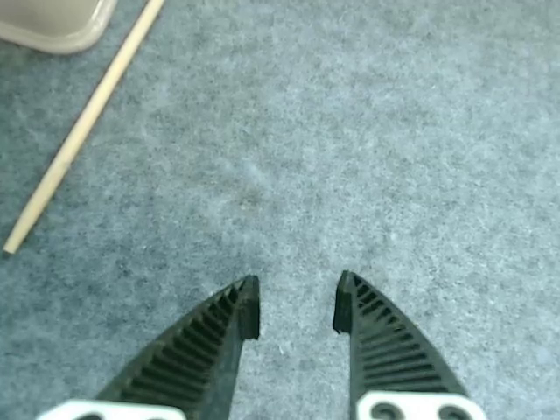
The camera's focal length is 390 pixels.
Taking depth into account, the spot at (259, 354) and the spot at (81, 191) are 0.094 meters apart.
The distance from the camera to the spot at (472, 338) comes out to 0.169 meters.
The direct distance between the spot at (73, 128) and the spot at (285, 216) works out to 0.094 meters.
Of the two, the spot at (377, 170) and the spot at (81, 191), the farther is the spot at (377, 170).
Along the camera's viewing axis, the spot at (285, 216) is 0.168 meters out.
